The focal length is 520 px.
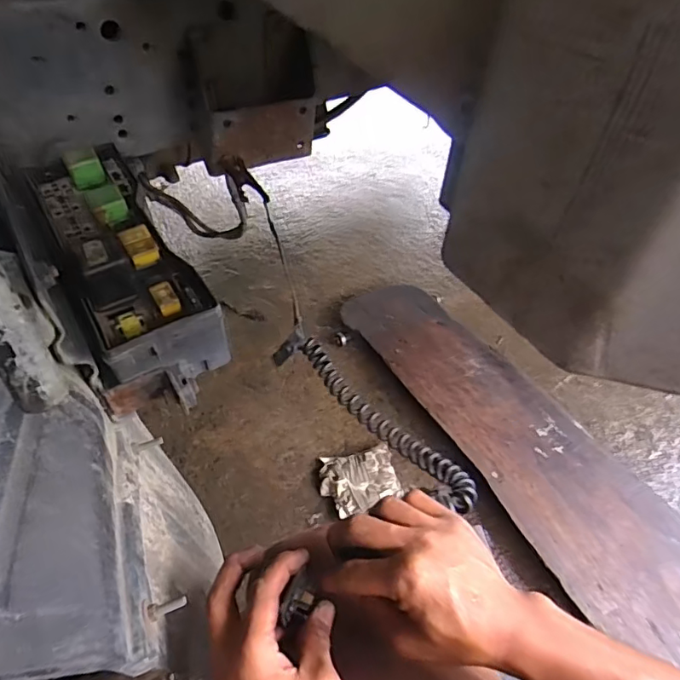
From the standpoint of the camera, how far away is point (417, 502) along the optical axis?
39.5 cm

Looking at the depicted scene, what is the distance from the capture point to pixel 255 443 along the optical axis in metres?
0.955

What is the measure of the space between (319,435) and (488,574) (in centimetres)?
64.4

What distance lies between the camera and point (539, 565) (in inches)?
32.19

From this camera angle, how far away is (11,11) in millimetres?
474

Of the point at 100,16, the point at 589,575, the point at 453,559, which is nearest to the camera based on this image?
the point at 453,559

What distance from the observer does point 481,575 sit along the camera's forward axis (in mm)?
352

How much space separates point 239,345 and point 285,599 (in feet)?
2.647

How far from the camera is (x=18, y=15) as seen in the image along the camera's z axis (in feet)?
1.564

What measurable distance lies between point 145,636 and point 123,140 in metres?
0.517

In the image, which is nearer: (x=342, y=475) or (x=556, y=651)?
(x=556, y=651)

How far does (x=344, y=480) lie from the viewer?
2.919 ft

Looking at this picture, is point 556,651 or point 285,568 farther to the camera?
point 285,568

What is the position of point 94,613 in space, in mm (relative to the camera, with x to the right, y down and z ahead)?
(-142, 158, 299)

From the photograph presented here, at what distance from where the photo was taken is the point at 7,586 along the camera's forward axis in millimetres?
252

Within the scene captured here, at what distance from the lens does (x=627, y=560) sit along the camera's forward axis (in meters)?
0.818

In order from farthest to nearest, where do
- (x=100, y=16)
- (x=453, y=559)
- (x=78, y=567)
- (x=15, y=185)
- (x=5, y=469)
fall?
(x=100, y=16), (x=15, y=185), (x=453, y=559), (x=78, y=567), (x=5, y=469)

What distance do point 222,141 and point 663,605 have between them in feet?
2.947

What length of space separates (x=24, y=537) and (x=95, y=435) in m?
0.083

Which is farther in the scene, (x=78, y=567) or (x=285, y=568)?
(x=285, y=568)

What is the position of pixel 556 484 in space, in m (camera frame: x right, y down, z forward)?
(0.371, 0.249, 0.892)

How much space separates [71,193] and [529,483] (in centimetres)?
80.8

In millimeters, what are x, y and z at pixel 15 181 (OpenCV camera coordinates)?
(-288, -140, 464)
